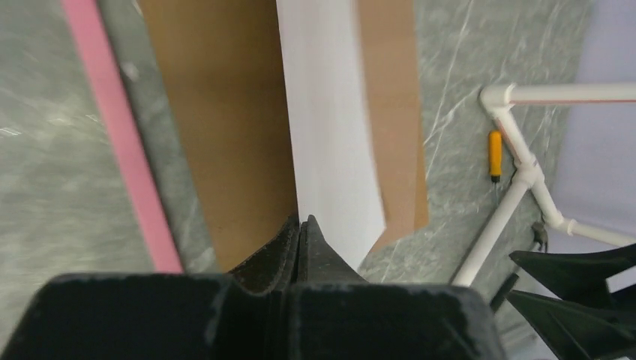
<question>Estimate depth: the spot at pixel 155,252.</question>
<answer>roughly 0.295 m</answer>
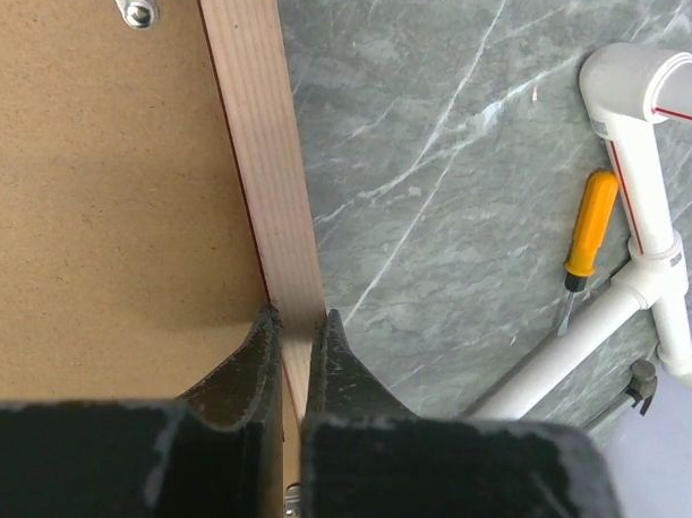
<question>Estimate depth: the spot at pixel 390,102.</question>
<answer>roughly 0.228 m</answer>
